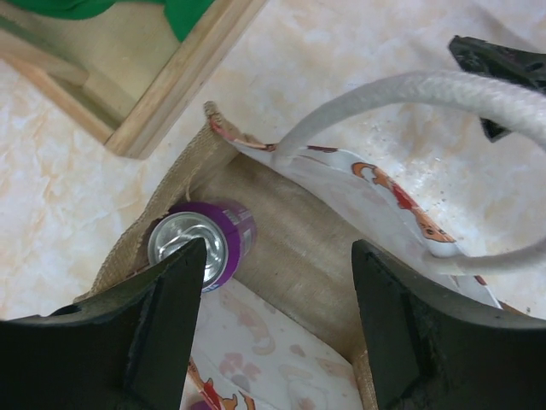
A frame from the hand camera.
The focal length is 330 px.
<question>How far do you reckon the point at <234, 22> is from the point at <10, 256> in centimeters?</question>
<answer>33.5 cm.</answer>
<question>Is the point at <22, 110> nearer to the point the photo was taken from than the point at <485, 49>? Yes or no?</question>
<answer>No.</answer>
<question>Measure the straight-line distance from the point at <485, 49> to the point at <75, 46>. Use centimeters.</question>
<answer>36.1 cm.</answer>
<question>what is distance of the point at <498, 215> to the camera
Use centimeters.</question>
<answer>31.3 cm.</answer>
